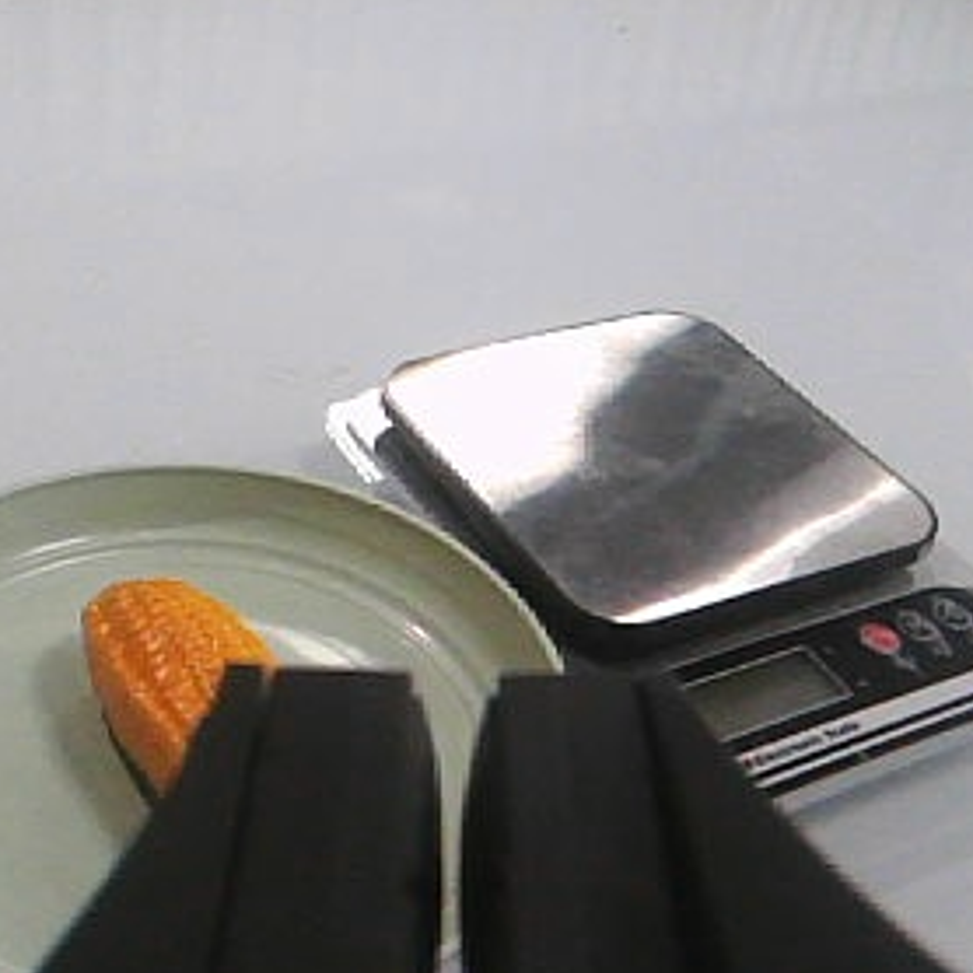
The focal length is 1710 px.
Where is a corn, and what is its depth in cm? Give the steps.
Pixel: (162, 638)
Edges: (108, 719), (211, 595)
Size in the image = √((211 - 108)² + (719 - 595)²) = 161 px
Physical size ≈ 4.1 cm
Distance = focal length × physical size / size in the image = 1710 × 4.1 / 161 = 43.5 cm
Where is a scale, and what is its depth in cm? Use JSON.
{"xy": [666, 498], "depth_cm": 51.7}
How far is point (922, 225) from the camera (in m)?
0.789
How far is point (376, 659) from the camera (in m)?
0.482
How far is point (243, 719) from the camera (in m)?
0.105
